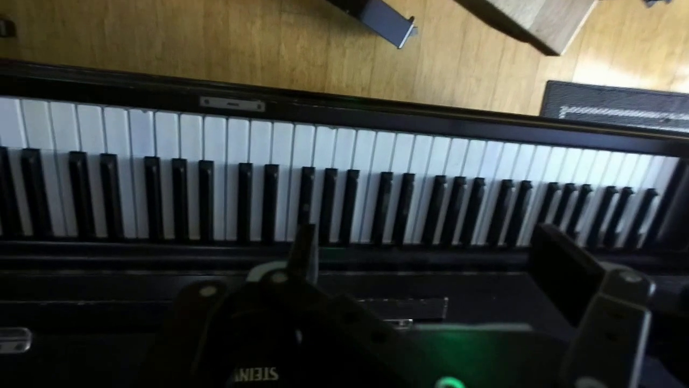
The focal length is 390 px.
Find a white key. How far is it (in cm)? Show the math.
Pixel: (36, 116)
Edge pixels: (34, 100), (54, 234)
Apparent span = √((54 − 34)² + (234 − 100)²) = 135 px
True span ≈ 14.2 cm
Distance = focal length × true span ÷ apparent span = 390 × 14.2 ÷ 135 = 41.0 cm
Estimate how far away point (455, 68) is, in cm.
122.4
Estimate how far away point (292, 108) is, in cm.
44.7
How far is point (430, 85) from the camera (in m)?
1.23
